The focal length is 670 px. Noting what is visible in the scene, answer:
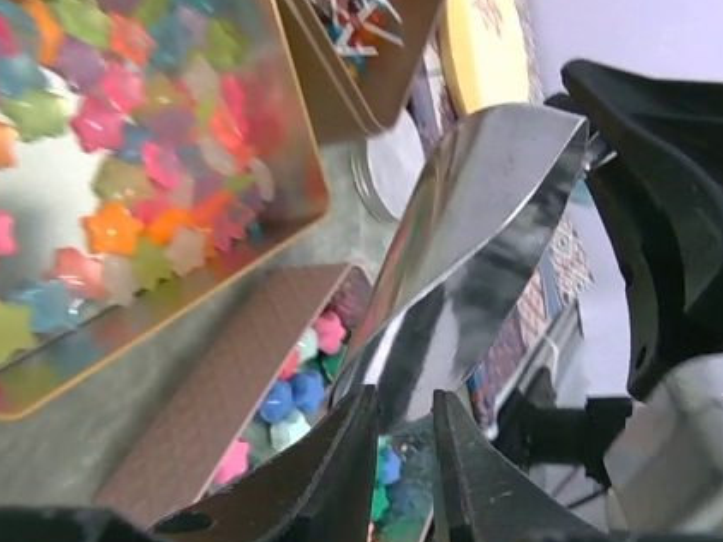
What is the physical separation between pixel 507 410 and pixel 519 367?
5.8cm

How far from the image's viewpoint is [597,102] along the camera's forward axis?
0.219m

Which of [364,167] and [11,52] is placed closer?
[11,52]

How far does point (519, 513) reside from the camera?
0.077m

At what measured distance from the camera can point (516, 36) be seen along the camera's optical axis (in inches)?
28.60

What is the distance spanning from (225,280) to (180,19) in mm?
121

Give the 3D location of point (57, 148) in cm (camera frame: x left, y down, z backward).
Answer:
(11.0, -4.4, -25.9)

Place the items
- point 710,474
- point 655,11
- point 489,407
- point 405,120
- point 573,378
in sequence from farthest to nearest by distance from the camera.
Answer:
point 573,378
point 655,11
point 489,407
point 405,120
point 710,474

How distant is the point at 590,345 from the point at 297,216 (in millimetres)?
726

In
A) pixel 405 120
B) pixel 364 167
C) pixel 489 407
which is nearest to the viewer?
pixel 364 167

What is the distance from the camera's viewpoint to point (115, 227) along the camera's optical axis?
0.908 feet

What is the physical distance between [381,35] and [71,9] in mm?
216

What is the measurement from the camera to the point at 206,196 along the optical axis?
0.309 m

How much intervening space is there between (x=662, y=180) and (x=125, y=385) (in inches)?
8.76

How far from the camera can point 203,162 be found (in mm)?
309

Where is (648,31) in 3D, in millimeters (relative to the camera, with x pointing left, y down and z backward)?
(-336, -279, -772)

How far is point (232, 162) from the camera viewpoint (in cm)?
32.3

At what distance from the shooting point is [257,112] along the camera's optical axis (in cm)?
33.2

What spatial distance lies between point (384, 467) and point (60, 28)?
0.293 metres

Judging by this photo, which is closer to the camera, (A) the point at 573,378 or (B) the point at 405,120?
(B) the point at 405,120

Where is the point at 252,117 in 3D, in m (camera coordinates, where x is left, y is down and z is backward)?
(0.051, -0.073, -0.333)

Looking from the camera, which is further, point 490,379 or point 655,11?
point 655,11

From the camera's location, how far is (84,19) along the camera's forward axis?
0.887 ft
